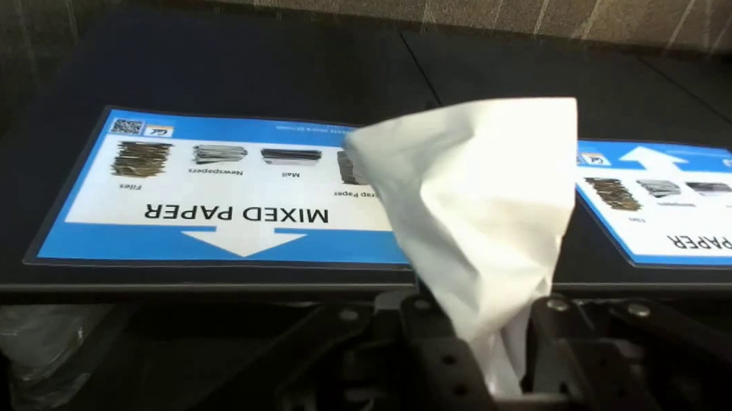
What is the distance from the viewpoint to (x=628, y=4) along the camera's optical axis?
945mm

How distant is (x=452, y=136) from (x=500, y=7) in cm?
88.8

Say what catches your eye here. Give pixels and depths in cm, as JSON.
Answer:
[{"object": "crumpled white paper", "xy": [495, 202], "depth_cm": 13.1}]

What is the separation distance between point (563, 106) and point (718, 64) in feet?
3.56

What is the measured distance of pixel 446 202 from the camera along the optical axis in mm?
131

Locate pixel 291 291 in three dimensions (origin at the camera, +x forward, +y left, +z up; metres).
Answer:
(0.363, 0.054, -0.062)

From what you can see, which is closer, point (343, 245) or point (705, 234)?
point (343, 245)

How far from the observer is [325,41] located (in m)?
0.76

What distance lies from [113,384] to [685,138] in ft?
2.52

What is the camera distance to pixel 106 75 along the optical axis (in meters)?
0.57

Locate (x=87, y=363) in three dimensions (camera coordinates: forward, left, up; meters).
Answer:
(0.456, 0.255, -0.145)

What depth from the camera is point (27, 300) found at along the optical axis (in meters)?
0.33

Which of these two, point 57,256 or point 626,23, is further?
point 626,23

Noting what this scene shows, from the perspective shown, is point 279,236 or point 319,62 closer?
point 279,236

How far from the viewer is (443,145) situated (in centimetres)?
13.7

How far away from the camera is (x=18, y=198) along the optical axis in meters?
0.38

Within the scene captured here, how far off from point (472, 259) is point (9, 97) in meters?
1.06

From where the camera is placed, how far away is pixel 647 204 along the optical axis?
529 mm
